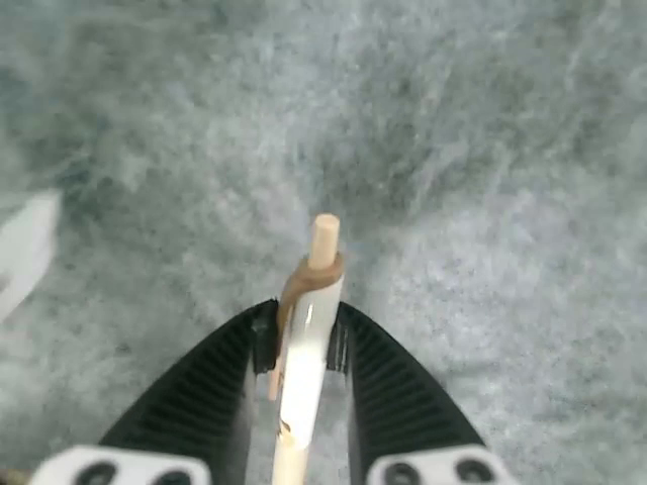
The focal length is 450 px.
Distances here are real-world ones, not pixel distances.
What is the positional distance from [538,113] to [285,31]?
0.245 feet

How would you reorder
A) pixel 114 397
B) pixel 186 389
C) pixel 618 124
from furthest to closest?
pixel 114 397
pixel 618 124
pixel 186 389

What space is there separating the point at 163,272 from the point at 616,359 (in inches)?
7.05

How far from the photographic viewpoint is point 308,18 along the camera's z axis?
4.64 inches

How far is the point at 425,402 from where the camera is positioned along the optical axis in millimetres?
93

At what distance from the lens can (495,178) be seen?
142mm

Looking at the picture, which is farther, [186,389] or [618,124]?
[618,124]

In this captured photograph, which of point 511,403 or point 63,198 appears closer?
point 63,198

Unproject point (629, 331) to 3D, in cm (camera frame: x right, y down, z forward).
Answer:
(11.5, 3.4, 17.7)

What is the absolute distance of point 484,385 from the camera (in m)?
0.19

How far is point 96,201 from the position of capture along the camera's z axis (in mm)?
144

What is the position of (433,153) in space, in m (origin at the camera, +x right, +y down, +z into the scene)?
(0.030, -0.027, 0.138)

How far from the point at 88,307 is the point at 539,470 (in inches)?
8.52

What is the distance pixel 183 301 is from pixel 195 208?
0.04 metres

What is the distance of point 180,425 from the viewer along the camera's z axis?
8.4cm

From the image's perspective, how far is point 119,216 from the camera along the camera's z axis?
0.15 m

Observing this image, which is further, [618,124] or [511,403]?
[511,403]

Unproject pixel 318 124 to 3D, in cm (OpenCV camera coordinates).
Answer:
(-0.4, -3.4, 13.2)

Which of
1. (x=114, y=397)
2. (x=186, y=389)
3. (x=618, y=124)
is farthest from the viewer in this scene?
(x=114, y=397)

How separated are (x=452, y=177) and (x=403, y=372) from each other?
6.7cm

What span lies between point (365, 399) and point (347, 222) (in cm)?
6.7

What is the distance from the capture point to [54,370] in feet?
0.60

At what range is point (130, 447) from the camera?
77mm
